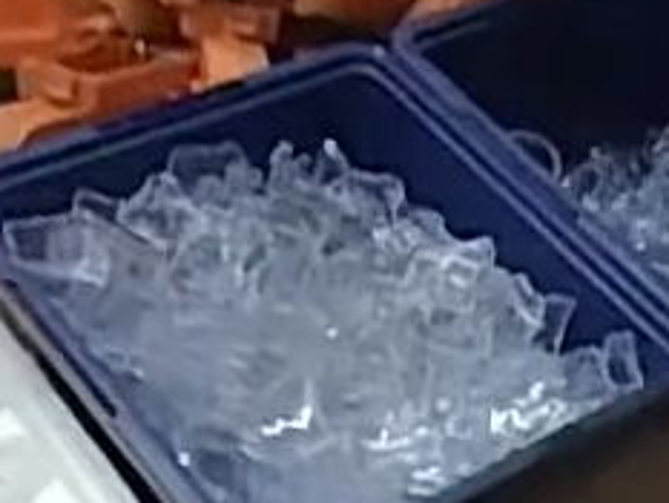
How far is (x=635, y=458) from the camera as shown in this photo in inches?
18.01

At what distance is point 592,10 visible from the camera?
0.568 m

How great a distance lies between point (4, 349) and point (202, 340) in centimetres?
6.1

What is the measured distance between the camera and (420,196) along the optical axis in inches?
20.15

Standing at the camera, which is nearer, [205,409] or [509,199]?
[205,409]

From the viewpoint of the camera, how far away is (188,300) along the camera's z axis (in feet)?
1.525

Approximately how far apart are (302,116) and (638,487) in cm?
15.5

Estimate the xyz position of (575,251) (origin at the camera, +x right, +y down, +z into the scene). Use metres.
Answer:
(0.067, 0.000, 0.468)

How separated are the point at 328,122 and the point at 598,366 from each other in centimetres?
12.5

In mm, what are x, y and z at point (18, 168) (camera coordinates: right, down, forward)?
(-87, -23, 491)

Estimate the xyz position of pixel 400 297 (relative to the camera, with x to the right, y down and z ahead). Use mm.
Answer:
(19, 13, 481)

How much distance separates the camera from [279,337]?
45.0cm

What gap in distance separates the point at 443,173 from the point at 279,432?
0.420 feet

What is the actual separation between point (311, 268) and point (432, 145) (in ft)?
0.196

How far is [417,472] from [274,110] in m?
0.146

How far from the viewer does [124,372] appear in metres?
0.435

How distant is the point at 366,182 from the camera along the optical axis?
0.516m

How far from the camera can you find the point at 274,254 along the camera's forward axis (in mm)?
481

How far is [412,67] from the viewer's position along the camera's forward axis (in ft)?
1.756
